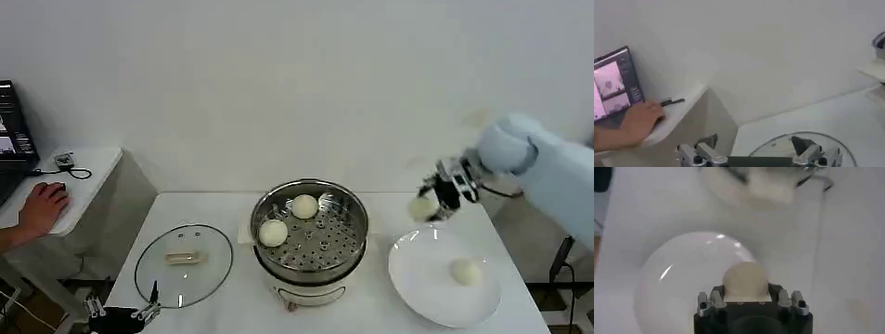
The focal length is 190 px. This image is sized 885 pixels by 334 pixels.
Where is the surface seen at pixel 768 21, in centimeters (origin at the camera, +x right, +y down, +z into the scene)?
(9.7, -20.8, 64.6)

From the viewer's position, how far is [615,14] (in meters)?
0.74

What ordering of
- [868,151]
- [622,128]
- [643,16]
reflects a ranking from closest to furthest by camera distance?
[868,151]
[622,128]
[643,16]

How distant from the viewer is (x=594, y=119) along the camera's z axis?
0.81m

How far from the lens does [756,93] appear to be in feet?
2.39

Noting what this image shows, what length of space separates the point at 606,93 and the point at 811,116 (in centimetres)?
80.4

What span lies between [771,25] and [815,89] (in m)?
0.27

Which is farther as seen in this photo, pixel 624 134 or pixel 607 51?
pixel 607 51

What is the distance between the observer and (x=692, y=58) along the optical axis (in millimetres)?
735

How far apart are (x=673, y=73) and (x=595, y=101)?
0.36 metres

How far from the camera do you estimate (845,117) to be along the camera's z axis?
54.7 cm

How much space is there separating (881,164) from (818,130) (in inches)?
7.37

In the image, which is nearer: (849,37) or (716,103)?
(849,37)

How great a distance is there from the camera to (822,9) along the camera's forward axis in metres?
0.61

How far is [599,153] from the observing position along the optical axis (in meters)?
0.47

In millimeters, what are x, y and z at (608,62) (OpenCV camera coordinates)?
(-521, -83, 777)

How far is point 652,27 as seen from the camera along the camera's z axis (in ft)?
2.38

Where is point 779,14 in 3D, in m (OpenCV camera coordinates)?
(0.133, -0.227, 0.634)

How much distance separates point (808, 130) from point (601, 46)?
2.788 feet

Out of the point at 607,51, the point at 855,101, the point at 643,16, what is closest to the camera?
the point at 855,101

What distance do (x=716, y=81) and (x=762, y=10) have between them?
30.4 centimetres

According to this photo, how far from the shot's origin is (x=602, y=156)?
18.37 inches

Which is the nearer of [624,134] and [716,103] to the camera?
[624,134]
